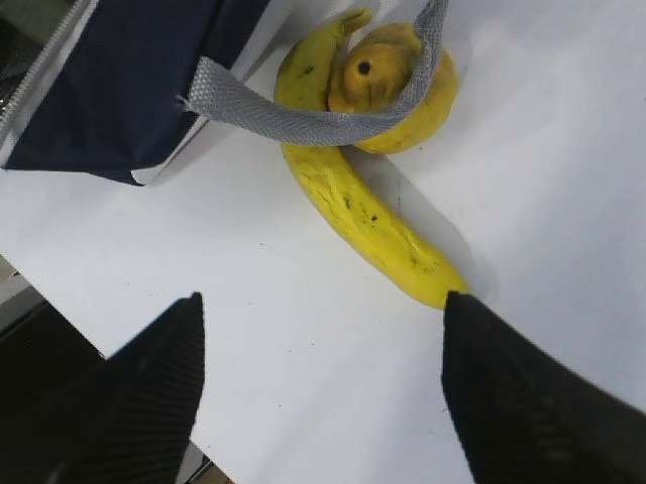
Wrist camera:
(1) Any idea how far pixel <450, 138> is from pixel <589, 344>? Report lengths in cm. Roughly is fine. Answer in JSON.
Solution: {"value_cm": 16}
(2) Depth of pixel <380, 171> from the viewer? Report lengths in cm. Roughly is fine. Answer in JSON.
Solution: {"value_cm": 33}
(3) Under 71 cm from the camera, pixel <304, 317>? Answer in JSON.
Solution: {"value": true}
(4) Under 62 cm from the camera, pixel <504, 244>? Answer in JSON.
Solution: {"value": true}
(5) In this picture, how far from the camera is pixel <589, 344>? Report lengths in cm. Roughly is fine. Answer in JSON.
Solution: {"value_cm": 32}
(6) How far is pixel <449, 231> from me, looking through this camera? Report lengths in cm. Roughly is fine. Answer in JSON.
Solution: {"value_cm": 33}
